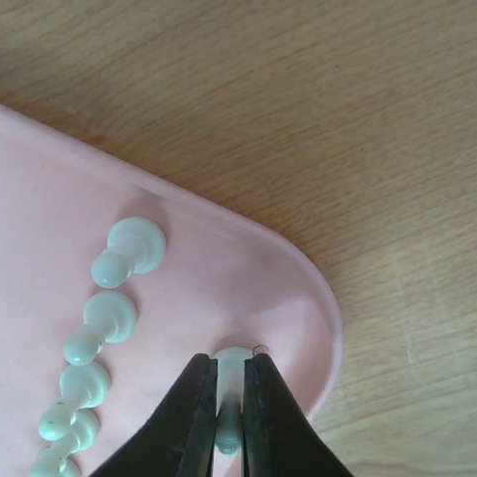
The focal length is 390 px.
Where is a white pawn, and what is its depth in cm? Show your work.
Pixel: (111, 315)
Endpoints: (85, 364), (121, 293)
Size in the image = √((121 − 85)² + (364 − 293)²) = 80 px
Actual size ≈ 2.3 cm
Distance from the camera = focal length × actual size / size in the image = 390 × 2.3 / 80 = 11.2 cm
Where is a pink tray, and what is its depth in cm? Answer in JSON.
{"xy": [16, 203], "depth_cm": 11.1}
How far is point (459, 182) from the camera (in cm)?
9.6
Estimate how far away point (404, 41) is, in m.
0.09
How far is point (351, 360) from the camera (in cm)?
11.4
